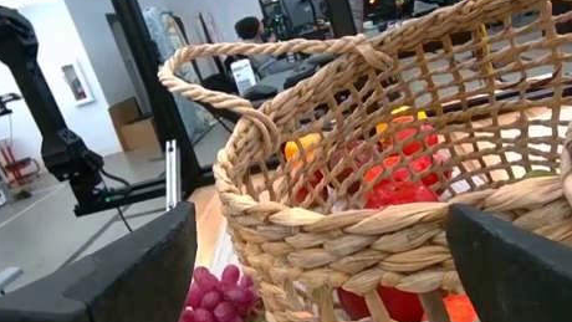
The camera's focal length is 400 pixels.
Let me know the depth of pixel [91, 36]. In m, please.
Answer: 5.21
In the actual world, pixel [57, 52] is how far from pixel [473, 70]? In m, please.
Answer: 5.83
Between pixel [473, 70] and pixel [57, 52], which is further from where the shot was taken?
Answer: pixel [57, 52]
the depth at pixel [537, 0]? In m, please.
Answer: 0.26
